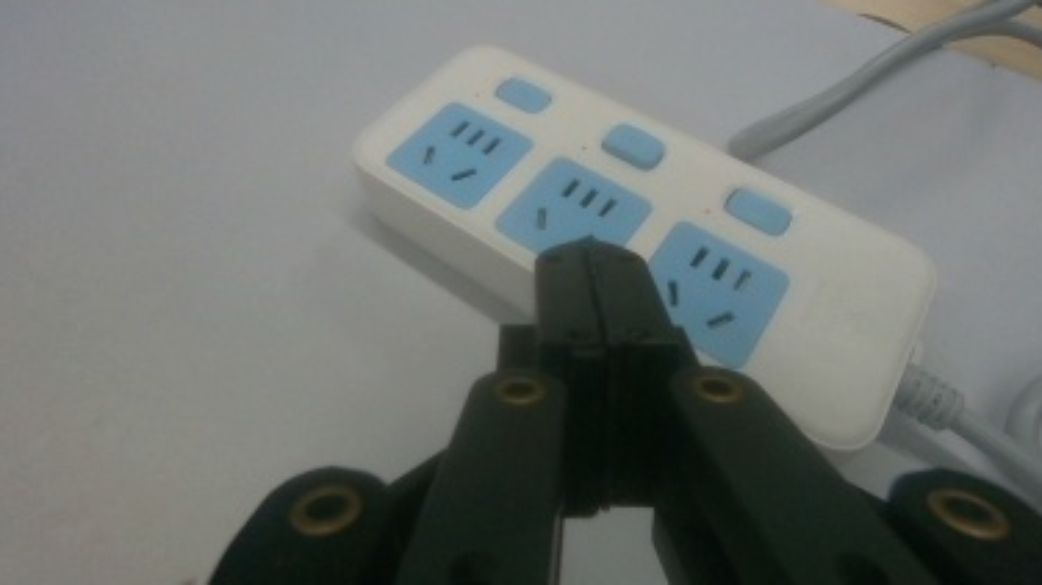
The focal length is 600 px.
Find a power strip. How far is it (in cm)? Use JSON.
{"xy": [514, 164], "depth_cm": 18.4}
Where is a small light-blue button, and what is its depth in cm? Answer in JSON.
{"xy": [633, 145], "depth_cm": 18.5}
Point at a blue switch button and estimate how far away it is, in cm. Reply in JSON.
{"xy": [755, 209], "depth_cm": 17.5}
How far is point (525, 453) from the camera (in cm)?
6.1
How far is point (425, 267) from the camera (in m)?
0.20
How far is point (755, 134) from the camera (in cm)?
22.2
